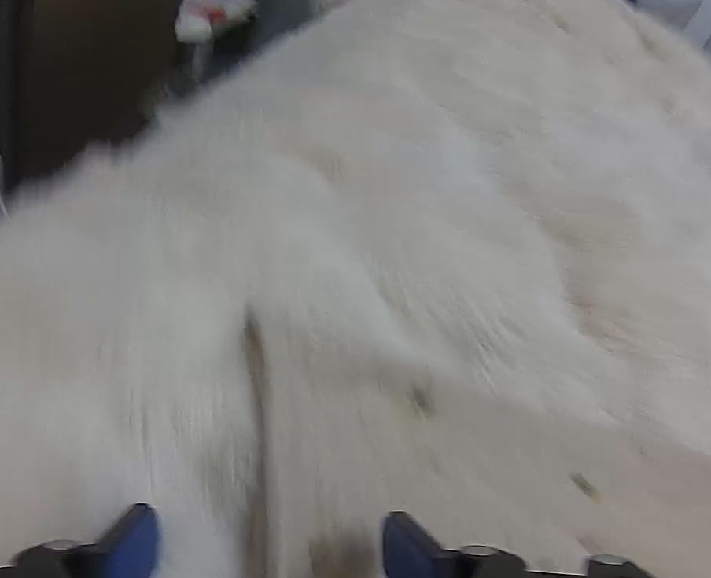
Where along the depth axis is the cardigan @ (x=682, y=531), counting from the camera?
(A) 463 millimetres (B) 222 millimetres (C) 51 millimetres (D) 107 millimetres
(B)
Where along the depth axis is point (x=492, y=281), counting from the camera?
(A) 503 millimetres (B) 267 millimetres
(B)
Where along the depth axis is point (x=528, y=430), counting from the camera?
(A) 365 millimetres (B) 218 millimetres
(B)
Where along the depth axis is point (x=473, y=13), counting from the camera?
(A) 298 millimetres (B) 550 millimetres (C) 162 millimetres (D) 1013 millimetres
(B)
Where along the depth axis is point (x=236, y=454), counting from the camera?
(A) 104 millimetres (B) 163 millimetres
(B)
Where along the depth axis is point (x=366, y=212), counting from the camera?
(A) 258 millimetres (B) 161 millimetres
(A)
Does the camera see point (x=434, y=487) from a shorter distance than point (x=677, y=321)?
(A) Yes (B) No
(A)
